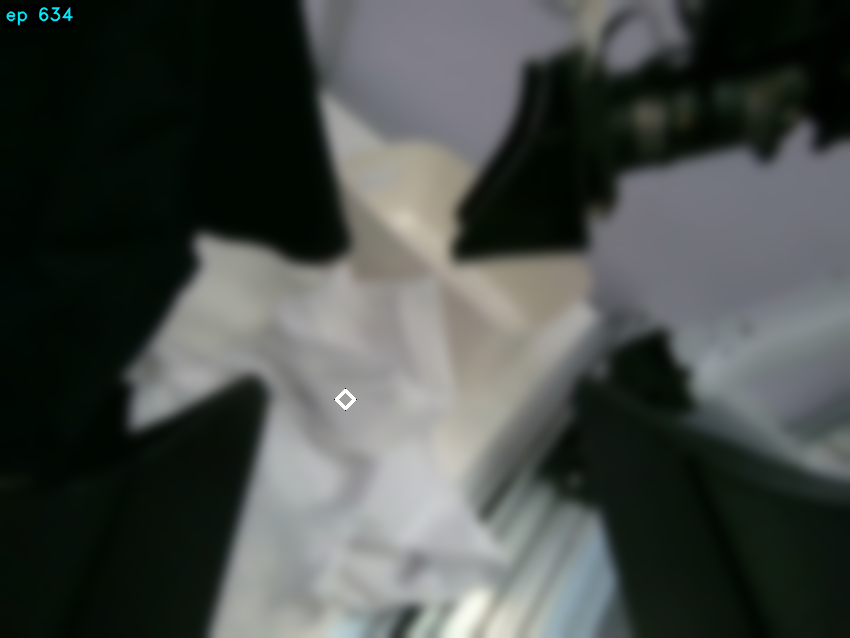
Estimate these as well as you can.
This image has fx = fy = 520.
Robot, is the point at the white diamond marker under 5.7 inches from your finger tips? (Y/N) N
